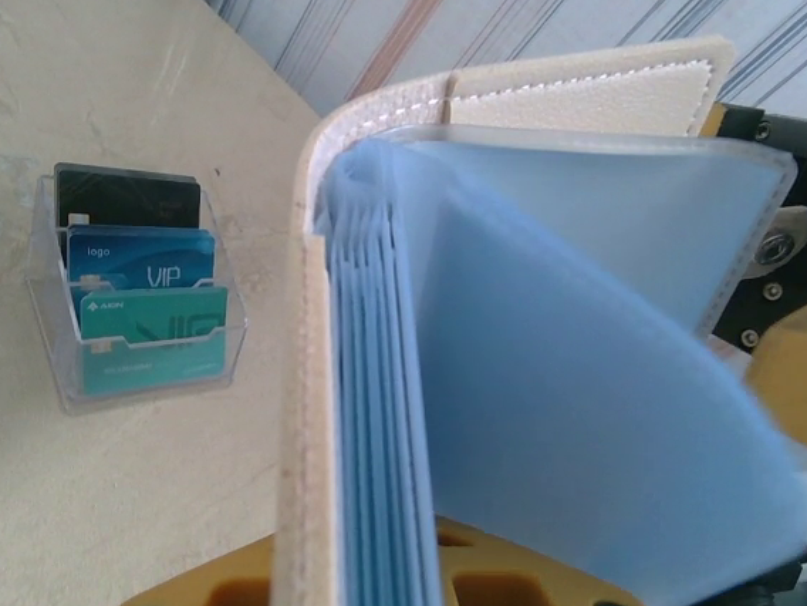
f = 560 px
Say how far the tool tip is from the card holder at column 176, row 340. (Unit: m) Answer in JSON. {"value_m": 0.258}
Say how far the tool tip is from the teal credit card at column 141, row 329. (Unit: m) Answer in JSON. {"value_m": 0.260}
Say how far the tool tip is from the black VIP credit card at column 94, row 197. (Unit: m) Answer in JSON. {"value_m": 0.294}
